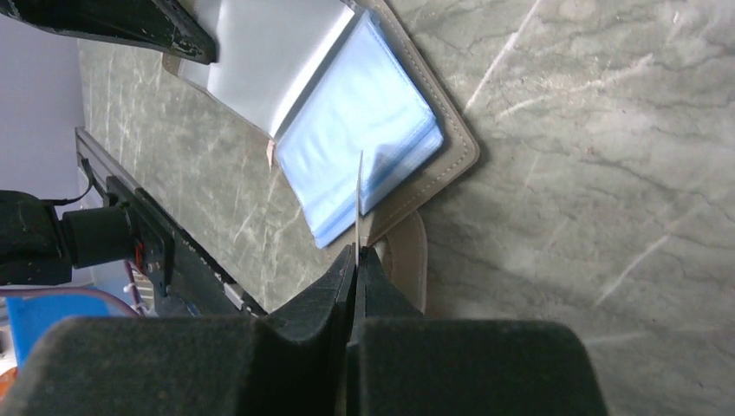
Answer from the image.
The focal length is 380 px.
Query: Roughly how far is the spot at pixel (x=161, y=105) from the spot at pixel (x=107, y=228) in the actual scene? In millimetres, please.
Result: Best guess: 153 mm.
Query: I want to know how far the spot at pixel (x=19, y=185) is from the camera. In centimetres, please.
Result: Roughly 58.1 cm from the viewpoint.
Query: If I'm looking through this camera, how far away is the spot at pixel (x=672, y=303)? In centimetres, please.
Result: It's 10.8 cm away.
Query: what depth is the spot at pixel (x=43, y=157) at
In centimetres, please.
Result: I'd say 58.8 cm.
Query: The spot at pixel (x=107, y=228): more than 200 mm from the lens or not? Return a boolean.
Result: true
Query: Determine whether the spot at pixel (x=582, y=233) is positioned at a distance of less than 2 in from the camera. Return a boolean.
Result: false
